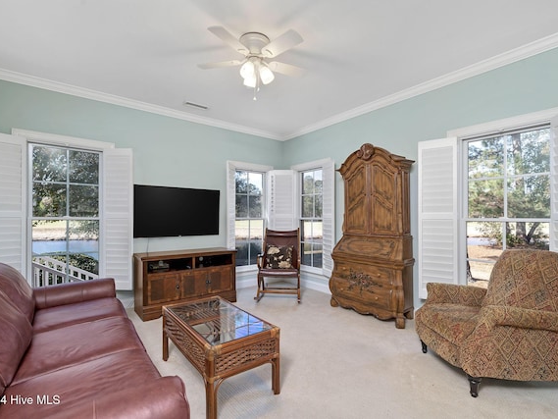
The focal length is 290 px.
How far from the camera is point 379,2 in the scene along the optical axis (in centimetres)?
202

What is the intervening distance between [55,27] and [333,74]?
2495 millimetres

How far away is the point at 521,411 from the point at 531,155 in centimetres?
219

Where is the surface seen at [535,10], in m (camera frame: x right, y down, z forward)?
(1.90, -1.47, 2.08)

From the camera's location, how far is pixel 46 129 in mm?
3309

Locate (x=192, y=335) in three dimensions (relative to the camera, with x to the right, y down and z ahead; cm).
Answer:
(-57, 84, 191)

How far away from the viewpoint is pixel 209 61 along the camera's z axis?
284 cm

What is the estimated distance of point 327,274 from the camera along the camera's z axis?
4.41 metres

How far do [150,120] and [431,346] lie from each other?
4193mm

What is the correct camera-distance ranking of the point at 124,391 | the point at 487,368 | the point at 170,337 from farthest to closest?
the point at 170,337 → the point at 487,368 → the point at 124,391

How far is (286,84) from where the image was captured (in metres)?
3.33

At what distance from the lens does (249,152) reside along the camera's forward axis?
498 centimetres

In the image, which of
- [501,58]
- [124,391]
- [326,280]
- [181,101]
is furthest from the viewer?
[326,280]

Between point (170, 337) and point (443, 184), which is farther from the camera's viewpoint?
point (443, 184)

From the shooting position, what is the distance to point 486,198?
2.96m

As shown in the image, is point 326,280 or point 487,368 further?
point 326,280

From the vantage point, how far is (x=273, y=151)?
209 inches

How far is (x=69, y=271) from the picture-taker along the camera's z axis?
11.6ft

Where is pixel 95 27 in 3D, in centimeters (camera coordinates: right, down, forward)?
(-148, -146, 233)

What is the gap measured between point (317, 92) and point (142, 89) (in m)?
2.12

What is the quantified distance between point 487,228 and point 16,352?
3.87 m

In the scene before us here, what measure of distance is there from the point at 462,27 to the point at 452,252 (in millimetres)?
2096

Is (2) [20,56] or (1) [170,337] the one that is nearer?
(1) [170,337]
